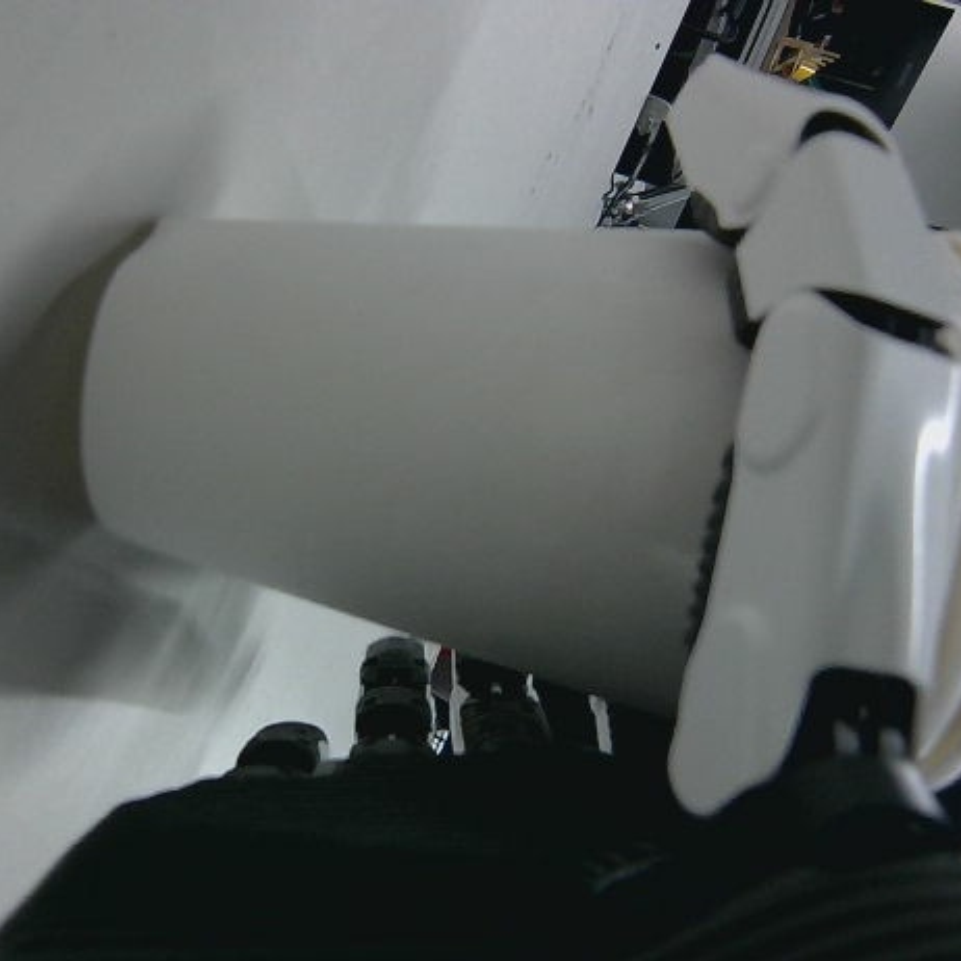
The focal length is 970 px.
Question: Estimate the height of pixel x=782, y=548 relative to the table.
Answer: Relative to the table, the height of pixel x=782, y=548 is 0.100 m.

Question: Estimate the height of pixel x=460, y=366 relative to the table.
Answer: Relative to the table, the height of pixel x=460, y=366 is 0.060 m.

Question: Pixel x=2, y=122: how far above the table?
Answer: Pixel x=2, y=122 is 0.000 m above the table.

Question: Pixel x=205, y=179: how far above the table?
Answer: Relative to the table, the height of pixel x=205, y=179 is 0.000 m.

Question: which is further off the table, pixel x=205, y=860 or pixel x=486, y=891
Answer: Of pixel x=205, y=860 and pixel x=486, y=891, pixel x=486, y=891 is higher.

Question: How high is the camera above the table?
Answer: The camera is 0.089 m above the table.

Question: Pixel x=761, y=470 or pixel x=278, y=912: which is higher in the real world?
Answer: Of pixel x=761, y=470 and pixel x=278, y=912, pixel x=761, y=470 is higher.

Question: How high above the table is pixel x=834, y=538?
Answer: Measured up from the table, pixel x=834, y=538 is at 0.103 m.

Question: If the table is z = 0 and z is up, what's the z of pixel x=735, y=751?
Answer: Measured up from the table, pixel x=735, y=751 is at 0.102 m.

